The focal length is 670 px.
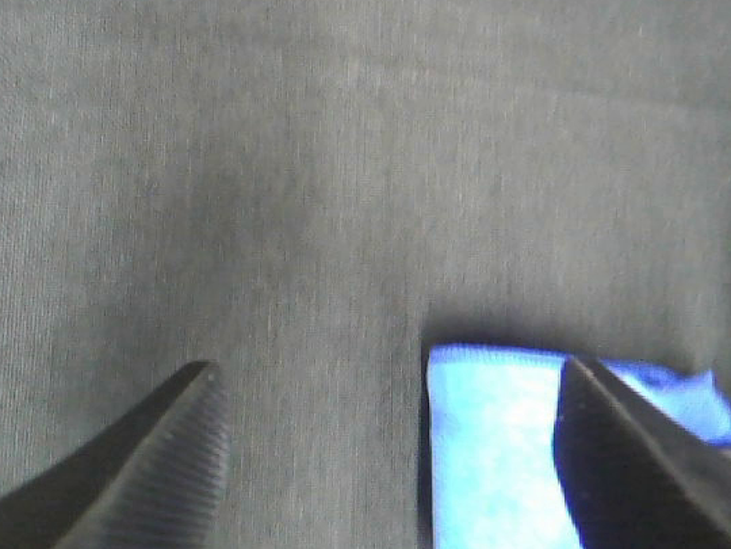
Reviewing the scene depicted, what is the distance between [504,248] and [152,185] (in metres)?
0.160

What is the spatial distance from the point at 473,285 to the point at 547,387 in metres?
0.058

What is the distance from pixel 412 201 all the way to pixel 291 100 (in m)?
0.069

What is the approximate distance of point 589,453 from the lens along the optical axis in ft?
0.346

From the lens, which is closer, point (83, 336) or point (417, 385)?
point (83, 336)

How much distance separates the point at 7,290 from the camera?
24.9 centimetres

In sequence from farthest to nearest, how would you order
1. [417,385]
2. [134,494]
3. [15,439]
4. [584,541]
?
[417,385], [15,439], [584,541], [134,494]

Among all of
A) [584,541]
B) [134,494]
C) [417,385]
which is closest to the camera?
[134,494]

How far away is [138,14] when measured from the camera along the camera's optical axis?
0.875ft

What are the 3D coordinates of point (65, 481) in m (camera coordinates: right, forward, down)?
(-0.035, 0.081, 0.024)

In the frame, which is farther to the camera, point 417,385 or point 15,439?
point 417,385

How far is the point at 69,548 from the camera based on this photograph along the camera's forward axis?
2.66 inches

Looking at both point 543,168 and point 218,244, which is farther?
point 543,168

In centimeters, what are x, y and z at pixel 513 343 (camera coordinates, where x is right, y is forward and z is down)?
(7.0, 31.6, 3.2)

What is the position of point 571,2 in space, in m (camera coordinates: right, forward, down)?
(0.106, 0.335, -0.140)

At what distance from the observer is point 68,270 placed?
0.838 feet

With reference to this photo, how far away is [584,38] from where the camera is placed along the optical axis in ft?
1.105

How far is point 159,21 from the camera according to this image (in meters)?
0.269

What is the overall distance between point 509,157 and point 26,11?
0.698 ft

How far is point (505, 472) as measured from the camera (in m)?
0.262

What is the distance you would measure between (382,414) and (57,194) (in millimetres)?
157

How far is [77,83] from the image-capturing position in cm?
25.8

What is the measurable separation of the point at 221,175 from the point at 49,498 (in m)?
0.209
